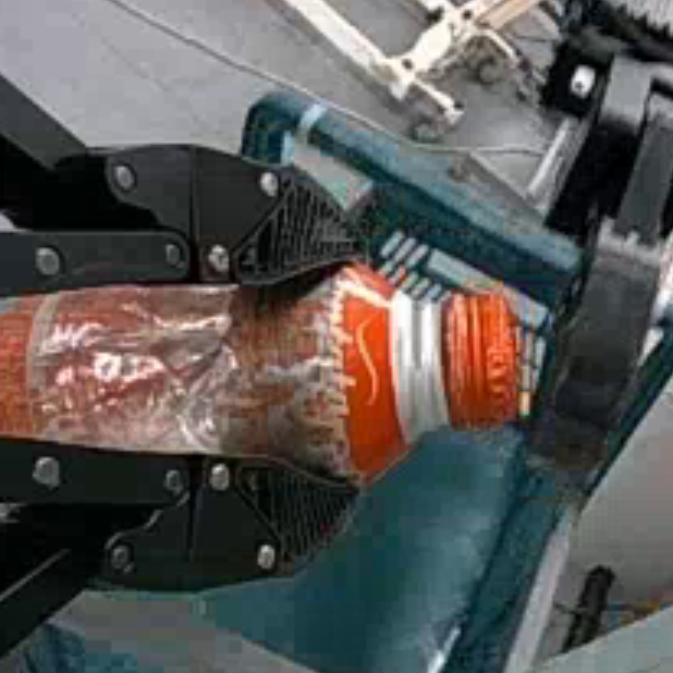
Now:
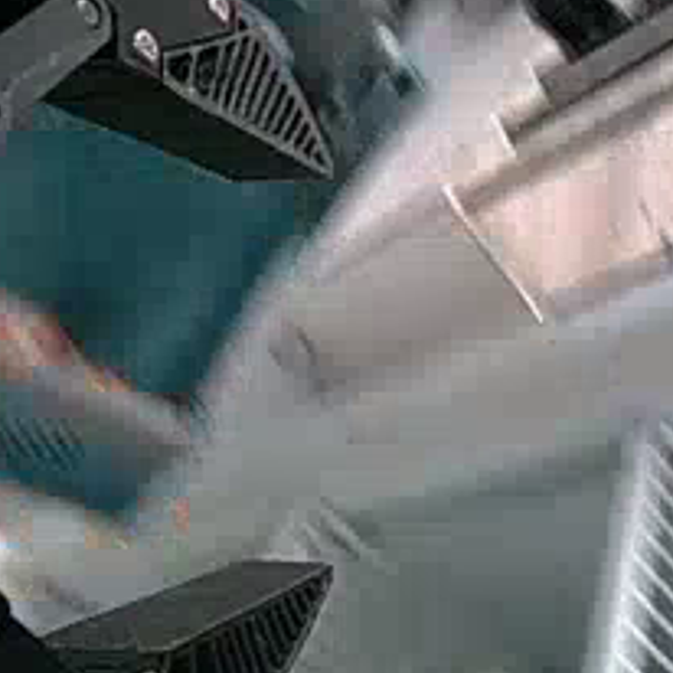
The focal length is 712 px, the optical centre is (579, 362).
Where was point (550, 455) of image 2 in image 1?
out of view
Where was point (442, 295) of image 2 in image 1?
[646, 459]
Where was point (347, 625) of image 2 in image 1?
out of view
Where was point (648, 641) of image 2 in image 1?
out of view
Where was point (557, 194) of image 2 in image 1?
out of view
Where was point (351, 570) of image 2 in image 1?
out of view
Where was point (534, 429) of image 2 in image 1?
out of view
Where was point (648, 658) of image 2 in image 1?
out of view
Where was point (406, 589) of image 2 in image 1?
out of view
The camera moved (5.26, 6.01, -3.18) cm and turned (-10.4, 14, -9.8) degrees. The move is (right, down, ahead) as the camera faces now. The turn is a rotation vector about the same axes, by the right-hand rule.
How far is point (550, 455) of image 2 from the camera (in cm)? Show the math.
Match in image 1: out of view, so can't triangulate
Depth: about 44.9 cm
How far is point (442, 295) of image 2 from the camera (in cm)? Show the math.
Match in image 1: (646, 459)
Lens distortion: small
Corrected for the turn = (646, 459) rotated by (10.4, -14, 9.8) degrees = (465, 324)
Parallax in y = 324 - 295 = 29 px
Pixels from centre = 324 - 362 = -38 px
Depth = (focal length * move down - pixels from centre * move ahead) / parallax = (712 * 6.01 - (-38) * (-3.18)) / 29 = (4279.12 - 120.84) / 29 = 4158.28 / 29 = 143.4 cm
